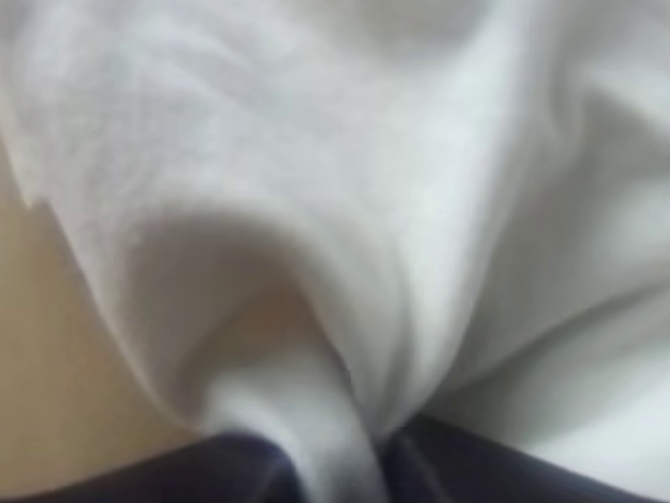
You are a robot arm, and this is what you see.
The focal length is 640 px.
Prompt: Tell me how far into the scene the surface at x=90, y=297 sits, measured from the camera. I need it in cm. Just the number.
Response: 10

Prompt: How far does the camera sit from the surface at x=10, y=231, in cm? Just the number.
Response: 10

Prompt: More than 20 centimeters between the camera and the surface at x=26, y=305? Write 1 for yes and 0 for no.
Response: 0

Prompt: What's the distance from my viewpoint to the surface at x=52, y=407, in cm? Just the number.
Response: 10

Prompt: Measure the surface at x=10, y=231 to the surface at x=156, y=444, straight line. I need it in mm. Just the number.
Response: 45

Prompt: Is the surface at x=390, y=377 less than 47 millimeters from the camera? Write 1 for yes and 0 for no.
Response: 0

